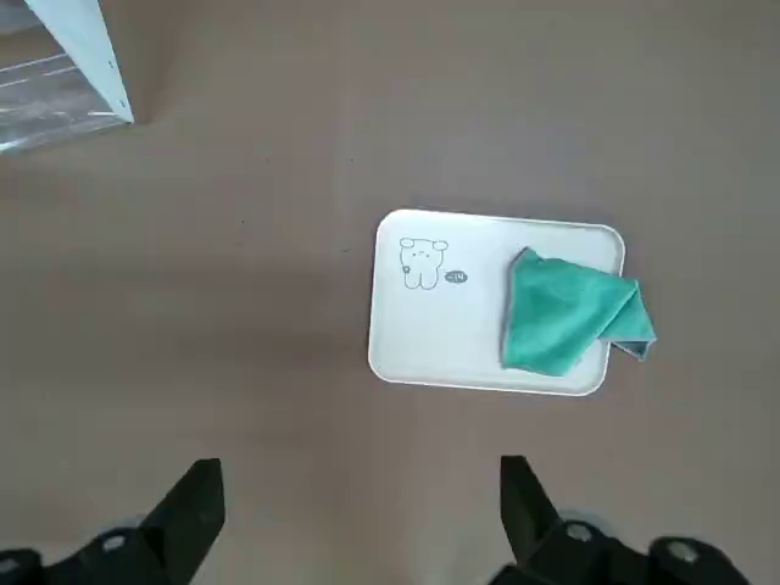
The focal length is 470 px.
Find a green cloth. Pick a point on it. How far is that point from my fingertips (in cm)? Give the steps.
Where the fingertips would meet: pixel (365, 459), depth ≈ 15.6 cm
Green cloth: pixel (564, 305), depth ≈ 55.8 cm
Ahead = object depth − fingertip depth = 55.8 − 15.6 = 40.2 cm
Right of the fingertips ≈ 21.3 cm
Down from the fingertips ≈ -4.2 cm
Total distance = √(ahead² + right² + down²) = √(40.2² + 21.3² + (-4.2)²) = 45.7 cm
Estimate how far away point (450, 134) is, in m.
0.567
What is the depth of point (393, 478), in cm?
63.5
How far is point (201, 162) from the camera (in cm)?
57.5
